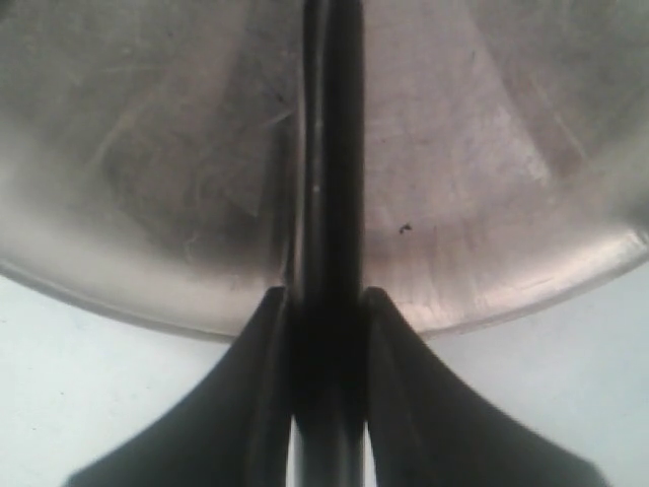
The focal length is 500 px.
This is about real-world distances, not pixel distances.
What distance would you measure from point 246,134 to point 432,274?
62mm

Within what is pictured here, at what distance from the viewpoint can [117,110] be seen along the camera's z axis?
10.9 centimetres

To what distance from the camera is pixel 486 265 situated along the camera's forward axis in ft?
0.446

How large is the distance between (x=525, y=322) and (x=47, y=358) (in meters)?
0.141

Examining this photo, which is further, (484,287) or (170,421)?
(484,287)

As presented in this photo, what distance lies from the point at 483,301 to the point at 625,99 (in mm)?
62

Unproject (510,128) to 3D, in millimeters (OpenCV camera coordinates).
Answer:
(45, -23, 122)

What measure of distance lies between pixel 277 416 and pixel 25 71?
8.6 cm

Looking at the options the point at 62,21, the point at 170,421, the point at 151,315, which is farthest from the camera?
the point at 151,315

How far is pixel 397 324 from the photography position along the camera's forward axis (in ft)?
0.364

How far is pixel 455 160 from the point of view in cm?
12.5

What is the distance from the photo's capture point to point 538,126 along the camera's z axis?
123mm

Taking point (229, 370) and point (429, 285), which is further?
point (429, 285)

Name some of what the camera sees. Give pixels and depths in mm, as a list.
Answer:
- knife (330, 152): 110 mm
- plate (153, 152): 114 mm

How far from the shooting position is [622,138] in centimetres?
12.5

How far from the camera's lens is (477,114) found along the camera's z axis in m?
0.120

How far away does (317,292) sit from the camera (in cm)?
11.2

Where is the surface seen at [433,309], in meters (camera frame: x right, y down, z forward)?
(0.031, 0.024, 0.139)
